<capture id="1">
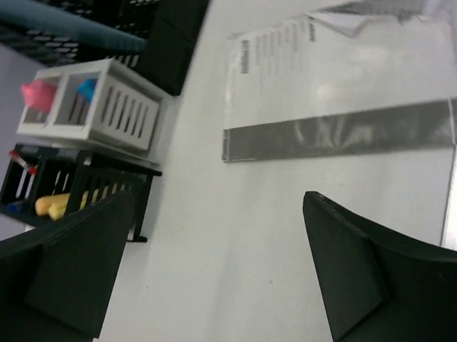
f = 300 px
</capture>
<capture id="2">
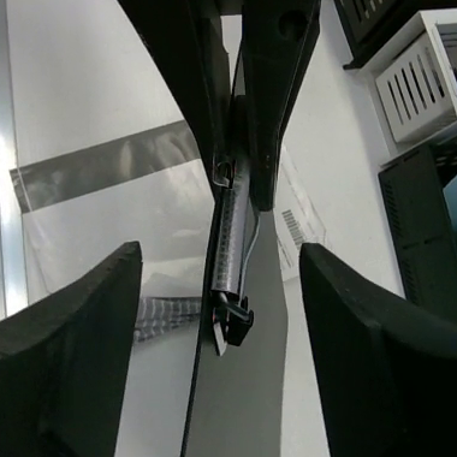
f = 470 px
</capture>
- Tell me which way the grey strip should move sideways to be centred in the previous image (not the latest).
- left
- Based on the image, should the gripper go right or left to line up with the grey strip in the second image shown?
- left
